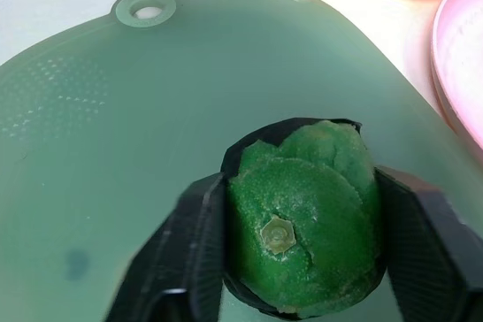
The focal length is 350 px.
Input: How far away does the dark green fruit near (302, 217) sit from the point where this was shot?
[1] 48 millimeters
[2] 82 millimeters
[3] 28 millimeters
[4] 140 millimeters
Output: [2] 82 millimeters
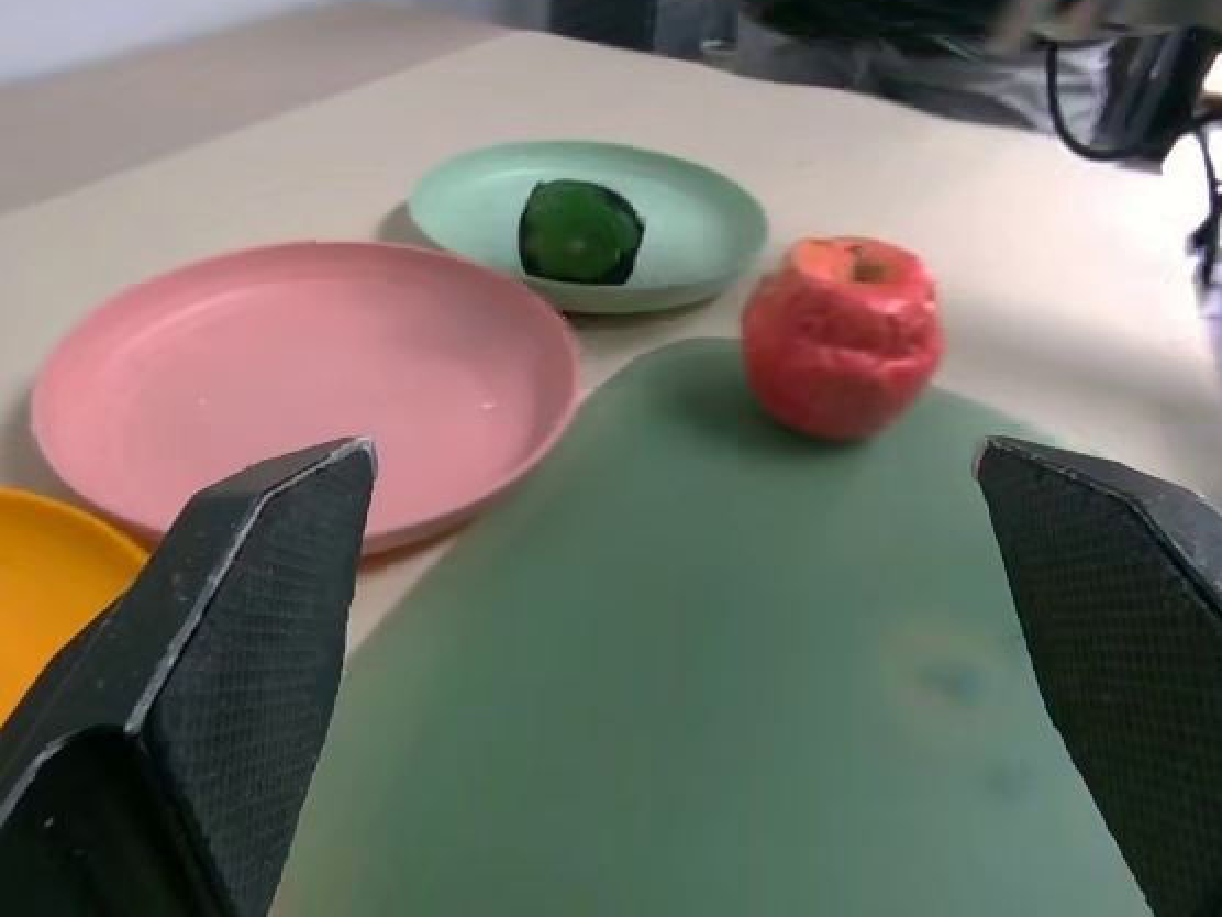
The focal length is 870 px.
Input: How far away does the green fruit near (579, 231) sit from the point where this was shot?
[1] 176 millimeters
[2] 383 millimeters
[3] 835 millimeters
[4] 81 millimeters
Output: [2] 383 millimeters
